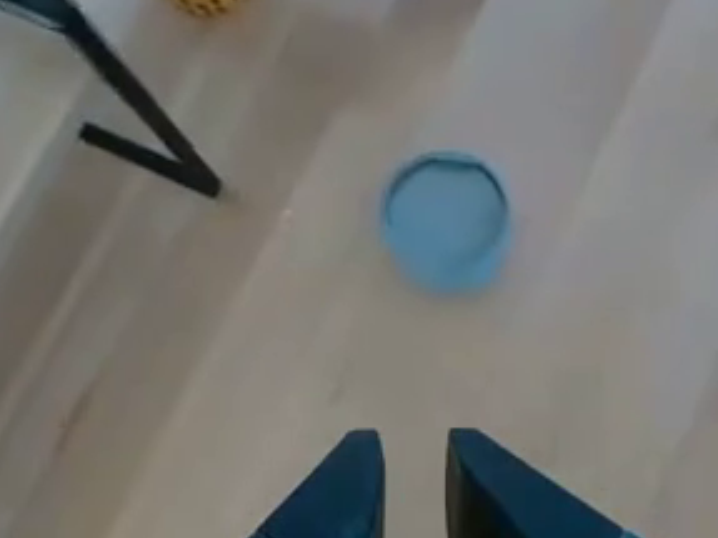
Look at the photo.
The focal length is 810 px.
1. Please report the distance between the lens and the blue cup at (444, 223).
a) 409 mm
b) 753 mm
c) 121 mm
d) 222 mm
a
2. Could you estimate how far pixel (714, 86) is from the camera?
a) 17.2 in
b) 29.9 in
a
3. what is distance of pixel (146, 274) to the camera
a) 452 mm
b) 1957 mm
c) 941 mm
a
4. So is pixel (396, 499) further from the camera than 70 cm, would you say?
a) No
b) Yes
a
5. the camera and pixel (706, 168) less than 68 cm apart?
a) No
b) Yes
b
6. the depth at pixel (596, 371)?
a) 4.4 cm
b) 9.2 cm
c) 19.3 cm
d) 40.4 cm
d
